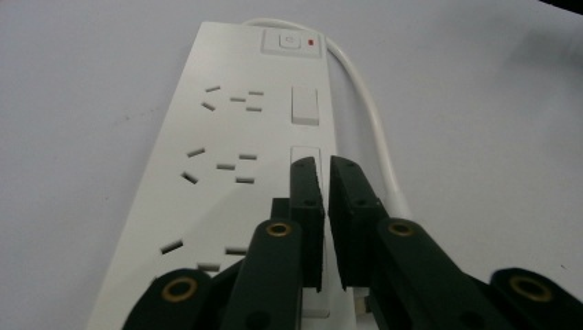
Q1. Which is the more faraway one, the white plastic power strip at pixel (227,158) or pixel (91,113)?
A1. I think pixel (91,113).

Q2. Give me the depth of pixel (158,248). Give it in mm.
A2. Around 107 mm.

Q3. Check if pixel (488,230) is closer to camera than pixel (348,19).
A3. Yes

